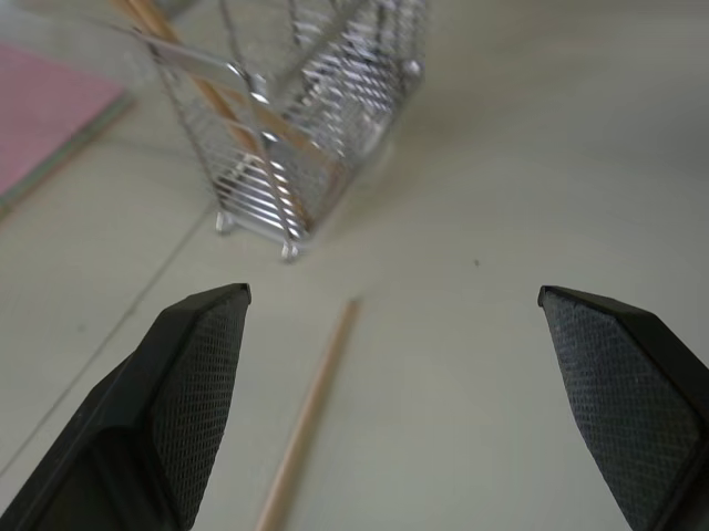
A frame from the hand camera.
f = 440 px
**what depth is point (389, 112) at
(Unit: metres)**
0.356 metres.

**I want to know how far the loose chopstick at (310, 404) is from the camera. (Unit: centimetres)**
24.5 centimetres.

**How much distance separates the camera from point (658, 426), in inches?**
2.5 inches.

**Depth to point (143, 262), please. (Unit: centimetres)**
30.0 centimetres.

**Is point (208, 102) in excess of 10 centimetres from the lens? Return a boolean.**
True

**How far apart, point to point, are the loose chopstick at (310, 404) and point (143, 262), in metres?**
0.154 metres.

